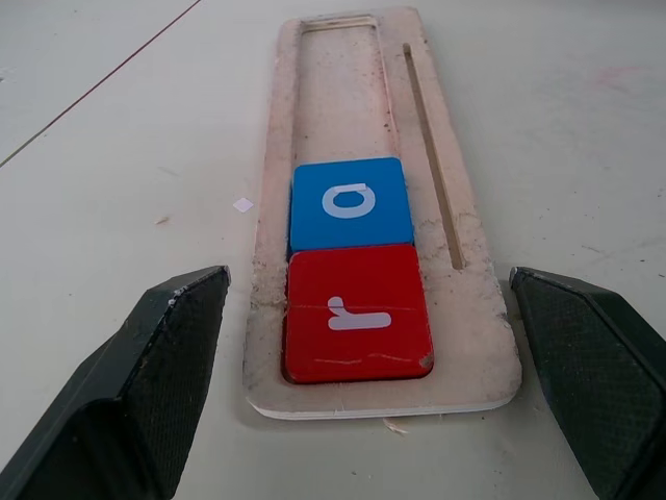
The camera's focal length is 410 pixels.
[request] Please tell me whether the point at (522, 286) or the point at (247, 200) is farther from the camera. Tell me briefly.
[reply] Probably the point at (247, 200).
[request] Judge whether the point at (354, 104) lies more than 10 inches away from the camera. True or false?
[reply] False
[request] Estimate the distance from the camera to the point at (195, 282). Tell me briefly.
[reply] Looks like 3.3 inches.
